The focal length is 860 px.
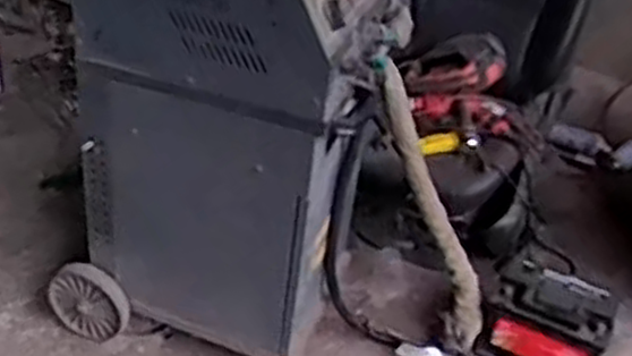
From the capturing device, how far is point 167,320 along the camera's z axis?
1.896m

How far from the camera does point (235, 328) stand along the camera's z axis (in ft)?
6.070

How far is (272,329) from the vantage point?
71.59 inches

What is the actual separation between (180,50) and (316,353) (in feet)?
2.833

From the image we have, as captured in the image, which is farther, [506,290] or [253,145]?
[506,290]

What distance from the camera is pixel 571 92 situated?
2634 millimetres

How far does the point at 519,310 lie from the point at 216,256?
686 mm

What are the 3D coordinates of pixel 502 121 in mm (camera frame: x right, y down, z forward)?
(470, -143, 2295)

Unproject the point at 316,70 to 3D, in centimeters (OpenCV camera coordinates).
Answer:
(-0.1, -17.5, 141.6)

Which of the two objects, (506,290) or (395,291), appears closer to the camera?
(506,290)

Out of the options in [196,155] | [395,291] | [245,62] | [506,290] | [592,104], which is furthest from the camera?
[592,104]

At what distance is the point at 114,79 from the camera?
5.158 ft

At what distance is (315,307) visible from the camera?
1872mm

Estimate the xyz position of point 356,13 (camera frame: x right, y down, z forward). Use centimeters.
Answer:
(6.8, -29.0, 153.9)

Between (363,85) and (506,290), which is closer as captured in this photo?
(363,85)

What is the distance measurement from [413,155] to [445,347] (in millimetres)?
506

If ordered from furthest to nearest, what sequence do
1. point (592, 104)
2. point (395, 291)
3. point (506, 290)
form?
point (592, 104)
point (395, 291)
point (506, 290)

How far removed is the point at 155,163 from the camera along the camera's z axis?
1656 mm

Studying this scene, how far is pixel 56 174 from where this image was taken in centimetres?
250.6

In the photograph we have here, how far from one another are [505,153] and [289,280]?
2.496 feet

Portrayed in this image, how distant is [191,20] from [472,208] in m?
1.047

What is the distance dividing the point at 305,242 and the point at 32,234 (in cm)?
98.5

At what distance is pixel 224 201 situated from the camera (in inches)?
65.55
